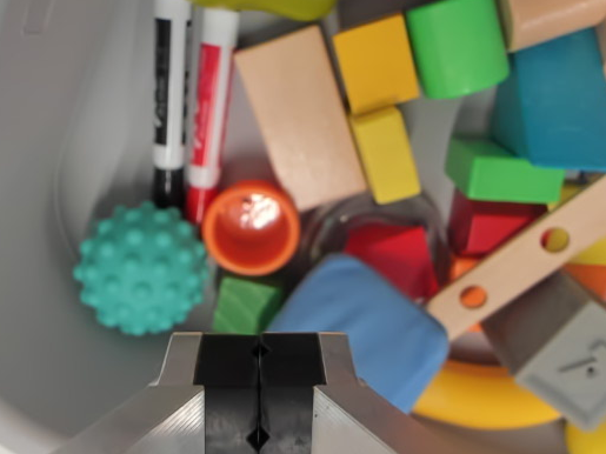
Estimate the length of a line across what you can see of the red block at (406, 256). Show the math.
Physical size ≈ 4.6 cm
Edges: (363, 226), (435, 276)
Size in the image = √((435 - 363)² + (276 - 226)²) = 88 px
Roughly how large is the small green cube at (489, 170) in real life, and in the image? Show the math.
Physical size ≈ 5.8 cm
Edges: (446, 162), (562, 185)
Size in the image = √((562 - 446)² + (185 - 162)²) = 118 px
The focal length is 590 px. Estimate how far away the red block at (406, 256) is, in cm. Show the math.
Distance from the camera = focal length · physical size / size in the image = 590 · 4.6 / 88 = 30.8 cm
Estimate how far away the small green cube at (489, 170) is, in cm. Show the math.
Distance from the camera = focal length · physical size / size in the image = 590 · 5.8 / 118 = 29.0 cm
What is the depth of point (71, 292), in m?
0.317
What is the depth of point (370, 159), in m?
0.289
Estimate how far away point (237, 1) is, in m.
0.269
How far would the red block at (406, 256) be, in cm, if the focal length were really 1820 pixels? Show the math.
Distance from the camera = focal length · physical size / size in the image = 1820 · 4.6 / 88 = 95.1 cm
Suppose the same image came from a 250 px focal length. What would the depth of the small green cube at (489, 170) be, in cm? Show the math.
Distance from the camera = focal length · physical size / size in the image = 250 · 5.8 / 118 = 12.3 cm
